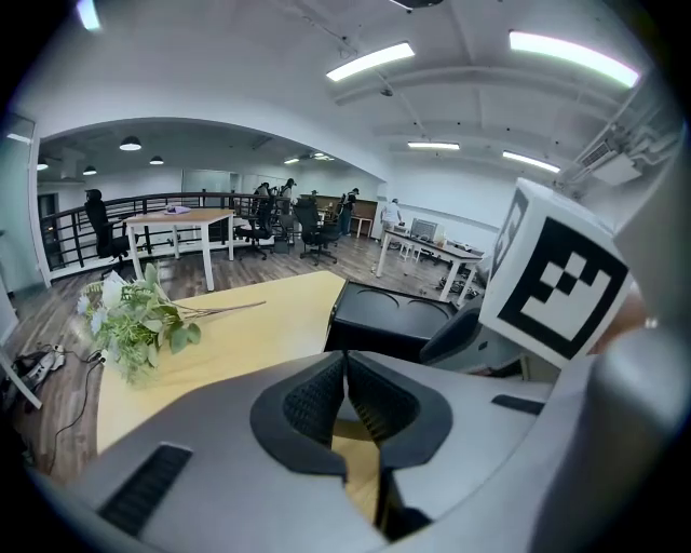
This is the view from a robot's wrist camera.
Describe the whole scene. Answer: A gripper with dark, textured jaws is held over a light wooden table in a large office-like room. A bunch of artificial-looking flowers lies on the left of the table, with a black box-like object to the right and a white cube bearing a black-and-white pattern nearby. Behind are more tables, black office chairs, a railing and several people.
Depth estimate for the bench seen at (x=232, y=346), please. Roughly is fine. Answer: about 0.2 meters
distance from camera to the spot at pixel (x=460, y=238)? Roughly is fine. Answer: about 4.0 meters
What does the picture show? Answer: A wide-angle view past a gripper's jaws to a table with a bunch of flowers, in a room with desks, chairs and people.
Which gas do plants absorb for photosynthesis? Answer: Carbon dioxide
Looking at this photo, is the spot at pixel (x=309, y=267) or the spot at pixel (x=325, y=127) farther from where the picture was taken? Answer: the spot at pixel (x=325, y=127)
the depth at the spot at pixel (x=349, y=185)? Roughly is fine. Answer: about 5.2 meters
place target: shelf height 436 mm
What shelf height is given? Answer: 436 mm
